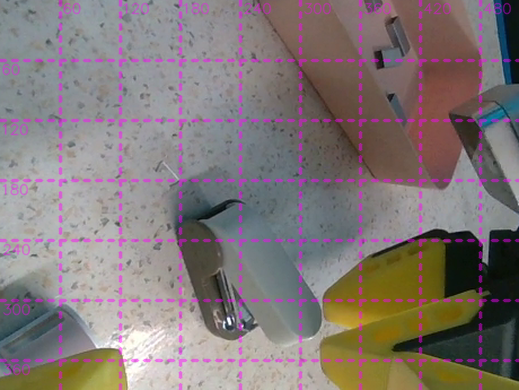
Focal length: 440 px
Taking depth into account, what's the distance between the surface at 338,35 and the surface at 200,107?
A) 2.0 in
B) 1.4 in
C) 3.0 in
C) 3.0 in
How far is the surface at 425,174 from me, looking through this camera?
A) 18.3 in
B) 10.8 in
B) 10.8 in
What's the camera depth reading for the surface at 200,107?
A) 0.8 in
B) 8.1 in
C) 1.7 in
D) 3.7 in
B) 8.1 in
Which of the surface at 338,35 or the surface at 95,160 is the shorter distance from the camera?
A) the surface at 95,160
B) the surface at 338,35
A) the surface at 95,160
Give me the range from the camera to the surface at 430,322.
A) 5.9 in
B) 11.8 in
A) 5.9 in
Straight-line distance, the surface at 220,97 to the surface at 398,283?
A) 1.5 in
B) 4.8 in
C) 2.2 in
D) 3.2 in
B) 4.8 in
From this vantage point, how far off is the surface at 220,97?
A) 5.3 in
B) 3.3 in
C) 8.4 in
C) 8.4 in
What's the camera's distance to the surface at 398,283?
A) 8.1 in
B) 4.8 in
A) 8.1 in
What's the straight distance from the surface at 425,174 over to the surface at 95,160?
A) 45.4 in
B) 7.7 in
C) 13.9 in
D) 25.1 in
B) 7.7 in
